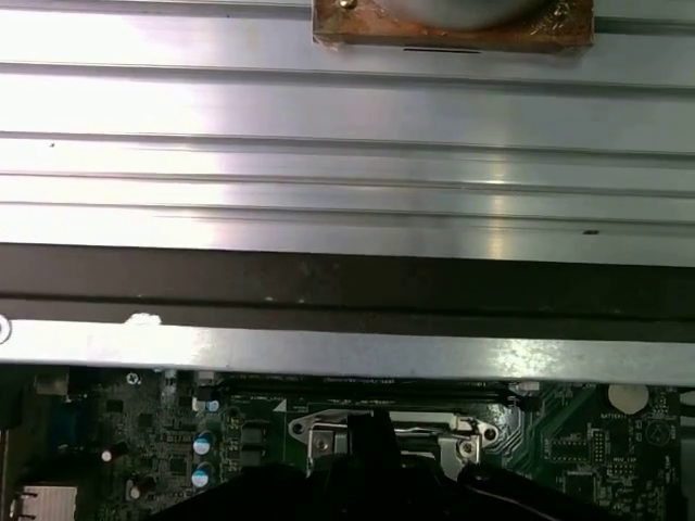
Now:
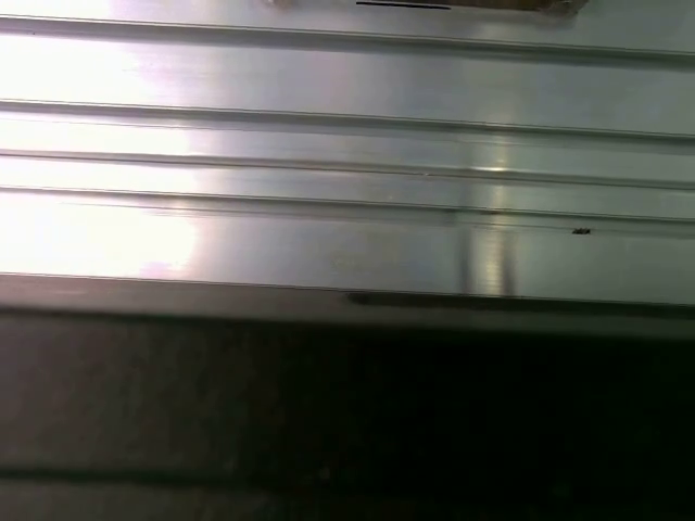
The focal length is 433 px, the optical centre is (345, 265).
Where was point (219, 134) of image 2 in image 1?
[289, 158]
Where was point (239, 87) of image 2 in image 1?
[306, 119]
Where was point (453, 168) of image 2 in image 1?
[483, 183]
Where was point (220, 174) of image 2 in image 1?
[290, 191]
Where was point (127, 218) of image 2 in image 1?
[212, 229]
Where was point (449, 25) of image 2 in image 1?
[478, 66]
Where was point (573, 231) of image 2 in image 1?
[584, 232]
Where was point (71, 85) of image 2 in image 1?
[167, 120]
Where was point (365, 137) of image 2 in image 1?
[410, 159]
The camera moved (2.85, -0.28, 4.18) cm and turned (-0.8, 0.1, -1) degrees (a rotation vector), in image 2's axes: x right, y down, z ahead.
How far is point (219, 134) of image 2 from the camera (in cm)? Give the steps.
Same point in image 1: (289, 158)
Lens distortion: small
With the camera's turn undone = (289, 158) rotated by (0.8, -0.1, 1) degrees = (290, 151)
Shift in x = 290 − 219 = 71 px
Pixels from centre = 290 − 345 = -55 px
Depth = (focal length × move right − pixels from centre × move ahead) ÷ shift = (433 × 2.85 − (-55) × 4.18) ÷ 71 = (1234.05 − (-229.9)) ÷ 71 = 1463.95 ÷ 71 = 20.6 cm
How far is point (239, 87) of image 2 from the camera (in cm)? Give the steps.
Same point in image 1: (306, 119)
Lens distortion: small
With the camera's turn undone = (306, 119) rotated by (0.8, -0.1, 1) degrees = (308, 112)
Shift in x = 308 − 239 = 69 px
Pixels from centre = 308 − 345 = -37 px
Depth = (focal length × move right − pixels from centre × move ahead) ÷ shift = (433 × 2.85 − (-37) × 4.18) ÷ 69 = (1234.05 − (-154.66)) ÷ 69 = 1388.71 ÷ 69 = 20.1 cm
